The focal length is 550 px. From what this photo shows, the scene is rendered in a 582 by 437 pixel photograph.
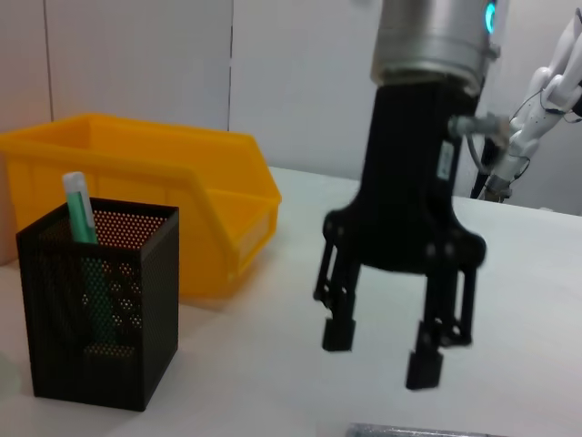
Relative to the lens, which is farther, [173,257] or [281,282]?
[281,282]

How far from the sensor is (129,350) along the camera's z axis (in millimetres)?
328

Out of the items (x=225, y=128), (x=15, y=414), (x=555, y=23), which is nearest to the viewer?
(x=15, y=414)

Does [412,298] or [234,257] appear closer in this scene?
[234,257]

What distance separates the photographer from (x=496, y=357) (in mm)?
432

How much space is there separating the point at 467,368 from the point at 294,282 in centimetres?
17.5

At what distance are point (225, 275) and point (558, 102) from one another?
1.644 m

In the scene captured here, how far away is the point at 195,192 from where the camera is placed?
1.417ft

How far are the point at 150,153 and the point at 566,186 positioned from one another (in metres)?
2.394

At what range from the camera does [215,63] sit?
0.845m

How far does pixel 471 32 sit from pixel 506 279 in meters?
0.364

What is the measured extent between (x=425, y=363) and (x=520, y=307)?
27.1cm

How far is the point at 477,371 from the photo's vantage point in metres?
0.411

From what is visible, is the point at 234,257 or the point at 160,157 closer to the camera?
the point at 234,257

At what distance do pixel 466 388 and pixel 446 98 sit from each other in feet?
0.727

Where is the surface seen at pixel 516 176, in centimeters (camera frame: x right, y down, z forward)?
(81.7, -15.8, 196.8)

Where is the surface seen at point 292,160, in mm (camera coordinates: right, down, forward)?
(13, -101, 927)

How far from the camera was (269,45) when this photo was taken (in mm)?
870

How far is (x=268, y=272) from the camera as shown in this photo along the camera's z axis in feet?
1.770

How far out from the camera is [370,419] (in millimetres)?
353

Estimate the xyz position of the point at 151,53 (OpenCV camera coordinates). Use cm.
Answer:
(-16.3, -20.5, 68.2)

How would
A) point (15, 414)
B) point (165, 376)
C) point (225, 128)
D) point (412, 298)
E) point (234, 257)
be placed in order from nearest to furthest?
point (15, 414)
point (165, 376)
point (234, 257)
point (412, 298)
point (225, 128)

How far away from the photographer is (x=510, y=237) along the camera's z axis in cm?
68.0
